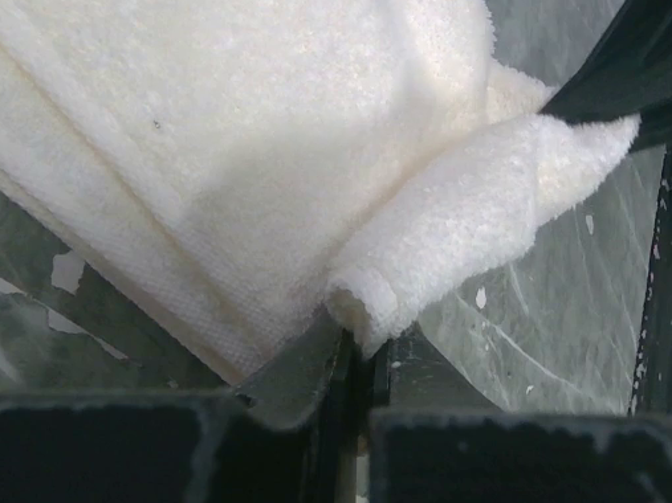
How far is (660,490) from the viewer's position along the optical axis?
3.0cm

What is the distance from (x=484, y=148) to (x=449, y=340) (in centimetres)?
7.8

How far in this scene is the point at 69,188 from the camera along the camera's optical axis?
0.390 ft

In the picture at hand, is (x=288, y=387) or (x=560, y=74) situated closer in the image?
(x=288, y=387)

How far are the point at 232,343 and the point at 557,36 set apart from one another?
0.807 feet

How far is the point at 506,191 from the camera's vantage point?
135 millimetres

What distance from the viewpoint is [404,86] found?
0.569ft

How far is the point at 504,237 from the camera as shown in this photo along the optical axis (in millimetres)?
131

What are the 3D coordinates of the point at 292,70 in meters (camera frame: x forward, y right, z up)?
(0.150, -0.011, 0.047)

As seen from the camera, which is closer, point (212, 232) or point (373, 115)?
point (212, 232)

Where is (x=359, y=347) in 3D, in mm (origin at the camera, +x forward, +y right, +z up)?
(105, 5, -17)

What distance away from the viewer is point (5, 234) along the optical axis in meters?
0.117

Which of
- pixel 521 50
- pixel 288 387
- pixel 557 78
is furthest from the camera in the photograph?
pixel 557 78

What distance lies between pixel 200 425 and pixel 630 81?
17.3 centimetres

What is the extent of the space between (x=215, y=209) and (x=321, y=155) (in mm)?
34

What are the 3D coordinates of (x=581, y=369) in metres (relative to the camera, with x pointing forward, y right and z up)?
(0.256, 0.114, -0.055)

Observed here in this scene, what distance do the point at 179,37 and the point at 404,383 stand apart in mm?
94

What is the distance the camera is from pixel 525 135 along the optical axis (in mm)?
151

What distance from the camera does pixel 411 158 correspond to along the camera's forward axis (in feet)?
0.557

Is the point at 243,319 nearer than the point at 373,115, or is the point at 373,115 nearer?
the point at 243,319

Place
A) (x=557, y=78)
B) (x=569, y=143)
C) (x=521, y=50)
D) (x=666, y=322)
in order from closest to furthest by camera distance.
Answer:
(x=569, y=143)
(x=521, y=50)
(x=557, y=78)
(x=666, y=322)

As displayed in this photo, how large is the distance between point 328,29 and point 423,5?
4.5cm

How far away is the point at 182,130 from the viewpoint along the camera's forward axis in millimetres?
131
